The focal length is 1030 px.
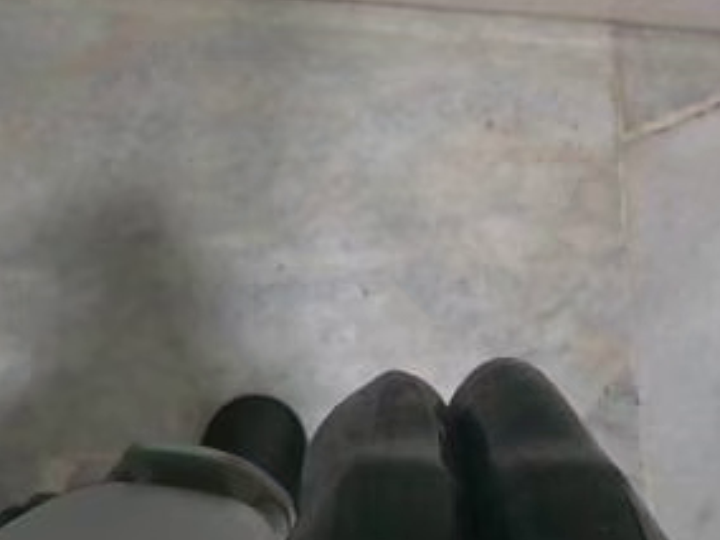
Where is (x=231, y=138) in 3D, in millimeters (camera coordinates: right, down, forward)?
(-79, -80, 642)

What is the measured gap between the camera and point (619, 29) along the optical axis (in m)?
0.66

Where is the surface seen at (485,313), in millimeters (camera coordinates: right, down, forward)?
(77, 27, 638)

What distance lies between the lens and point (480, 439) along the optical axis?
3.15 inches

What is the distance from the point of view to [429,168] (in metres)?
0.65

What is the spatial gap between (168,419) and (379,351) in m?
0.14

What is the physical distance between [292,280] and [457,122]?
5.56 inches

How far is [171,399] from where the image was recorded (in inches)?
24.65

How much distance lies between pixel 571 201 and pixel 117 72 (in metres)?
0.29

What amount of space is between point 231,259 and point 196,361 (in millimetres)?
66

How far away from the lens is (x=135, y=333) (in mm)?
629

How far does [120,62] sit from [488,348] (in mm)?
287

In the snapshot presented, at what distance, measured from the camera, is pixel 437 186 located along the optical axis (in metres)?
0.64

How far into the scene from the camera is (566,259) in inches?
25.34

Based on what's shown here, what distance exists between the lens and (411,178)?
25.36 inches

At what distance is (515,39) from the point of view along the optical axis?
654 millimetres

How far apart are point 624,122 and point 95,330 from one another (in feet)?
1.16

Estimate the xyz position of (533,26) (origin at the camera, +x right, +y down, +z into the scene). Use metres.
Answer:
(0.108, -0.150, 0.655)
